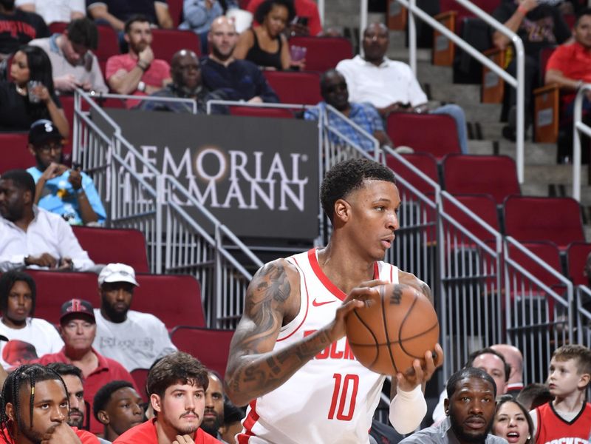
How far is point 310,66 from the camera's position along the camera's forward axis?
26703 mm

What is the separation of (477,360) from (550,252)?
5.42m

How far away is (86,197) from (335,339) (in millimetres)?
11879

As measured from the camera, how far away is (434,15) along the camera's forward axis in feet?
92.6

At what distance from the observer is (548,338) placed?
720 inches

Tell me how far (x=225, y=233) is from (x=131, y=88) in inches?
145

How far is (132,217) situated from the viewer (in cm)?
1967

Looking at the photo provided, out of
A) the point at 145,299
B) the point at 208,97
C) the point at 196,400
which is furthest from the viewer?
the point at 208,97

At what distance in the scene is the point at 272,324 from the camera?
8.23 meters

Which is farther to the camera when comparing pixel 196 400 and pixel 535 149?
pixel 535 149

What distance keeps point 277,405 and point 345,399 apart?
244mm

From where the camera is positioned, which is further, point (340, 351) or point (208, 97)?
point (208, 97)

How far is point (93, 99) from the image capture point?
21609 millimetres

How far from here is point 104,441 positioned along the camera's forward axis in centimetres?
1226

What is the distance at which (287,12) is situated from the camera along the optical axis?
25.0 metres

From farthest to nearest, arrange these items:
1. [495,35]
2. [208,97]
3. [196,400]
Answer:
[495,35]
[208,97]
[196,400]

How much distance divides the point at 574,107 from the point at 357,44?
530 centimetres

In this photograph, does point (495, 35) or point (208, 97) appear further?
point (495, 35)

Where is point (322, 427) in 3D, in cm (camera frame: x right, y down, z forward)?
(9, 71, 841)

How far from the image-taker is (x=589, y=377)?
1474cm

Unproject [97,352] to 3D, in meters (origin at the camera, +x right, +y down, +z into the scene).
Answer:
(-1.24, 0.82, 15.27)

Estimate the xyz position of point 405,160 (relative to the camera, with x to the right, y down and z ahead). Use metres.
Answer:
(0.94, -0.52, 20.95)

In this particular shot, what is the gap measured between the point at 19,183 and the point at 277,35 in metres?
8.48
